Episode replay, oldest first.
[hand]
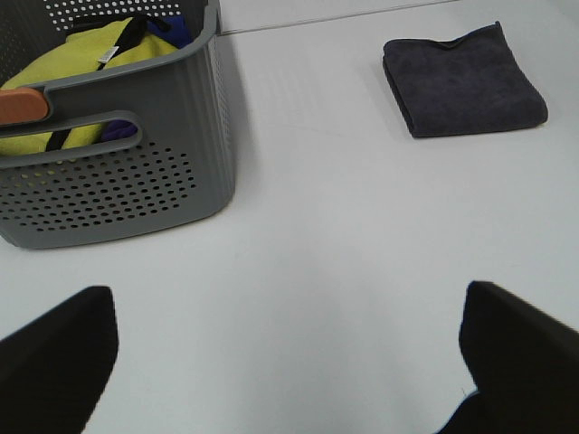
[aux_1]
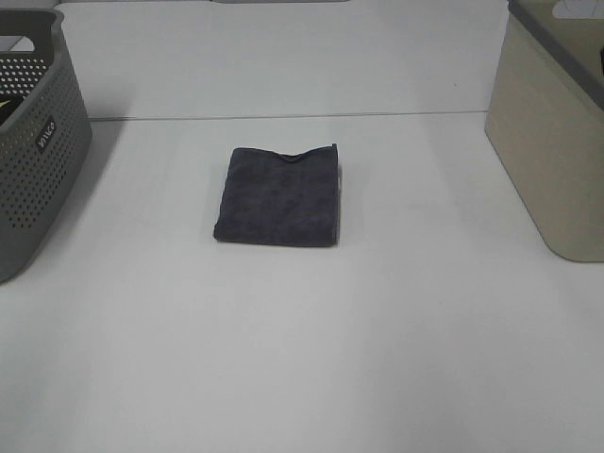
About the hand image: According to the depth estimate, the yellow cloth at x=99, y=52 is 47 cm from the camera.
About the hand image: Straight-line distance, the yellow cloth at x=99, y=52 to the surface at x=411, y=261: 38 cm.
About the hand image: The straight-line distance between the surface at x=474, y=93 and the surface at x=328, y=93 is 17 cm.
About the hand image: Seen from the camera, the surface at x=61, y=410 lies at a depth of 9 cm.
